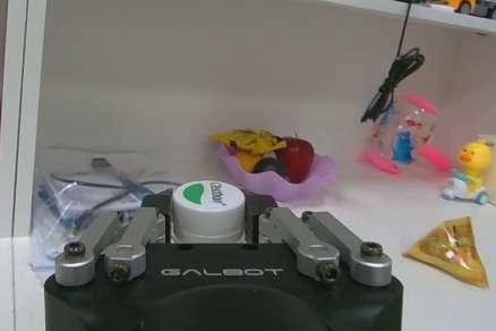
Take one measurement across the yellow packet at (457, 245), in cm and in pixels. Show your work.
Physical size ≈ 7.7 cm
Edges: (446, 271), (469, 218)
Size in pixels = √((469 − 446)² + (271 − 218)²) = 58 px
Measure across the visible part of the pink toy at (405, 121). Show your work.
Physical size ≈ 15.3 cm
Edges: (404, 94), (407, 163)
Size in pixels = √((407 − 404)² + (163 − 94)²) = 69 px
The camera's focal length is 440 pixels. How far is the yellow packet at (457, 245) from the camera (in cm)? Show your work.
Distance = focal length × physical size ÷ size in pixels = 440 × 7.7 ÷ 58 = 58.4 cm
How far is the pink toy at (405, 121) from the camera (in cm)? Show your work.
Distance = focal length × physical size ÷ size in pixels = 440 × 15.3 ÷ 69 = 97.6 cm
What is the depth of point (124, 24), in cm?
74.3
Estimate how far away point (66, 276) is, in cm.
11.8
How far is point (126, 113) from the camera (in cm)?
78.8
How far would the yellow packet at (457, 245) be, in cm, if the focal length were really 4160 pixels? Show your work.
Distance = focal length × physical size ÷ size in pixels = 4160 × 7.7 ÷ 58 = 552.3 cm
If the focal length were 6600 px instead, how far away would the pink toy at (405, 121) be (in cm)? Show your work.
Distance = focal length × physical size ÷ size in pixels = 6600 × 15.3 ÷ 69 = 1463.5 cm
